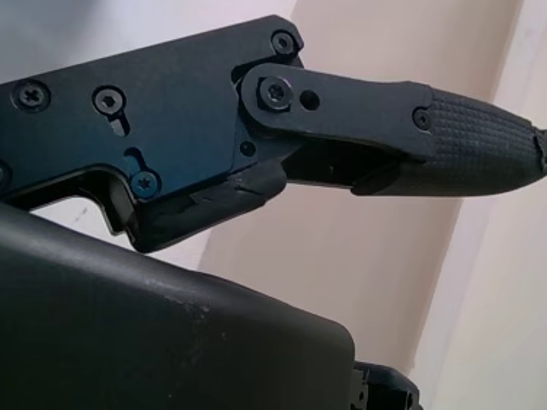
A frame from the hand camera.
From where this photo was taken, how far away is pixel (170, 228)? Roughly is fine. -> 78 mm
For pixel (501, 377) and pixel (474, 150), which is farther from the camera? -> Pixel (501, 377)
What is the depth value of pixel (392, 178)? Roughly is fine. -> 93 mm
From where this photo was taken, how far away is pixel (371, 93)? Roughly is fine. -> 88 mm
